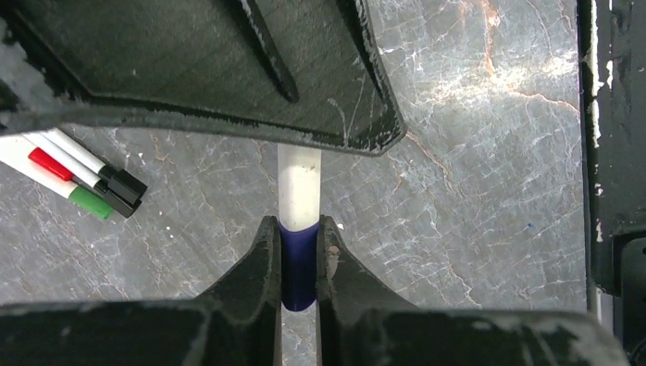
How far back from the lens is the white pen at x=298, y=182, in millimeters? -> 117 millimeters
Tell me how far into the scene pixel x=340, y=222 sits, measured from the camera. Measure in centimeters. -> 28.9 centimeters
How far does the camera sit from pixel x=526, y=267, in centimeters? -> 29.0 centimeters
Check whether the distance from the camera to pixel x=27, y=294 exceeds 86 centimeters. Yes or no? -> no
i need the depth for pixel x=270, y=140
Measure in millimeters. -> 91 millimeters
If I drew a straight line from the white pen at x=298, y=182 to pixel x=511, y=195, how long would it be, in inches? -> 7.9 inches
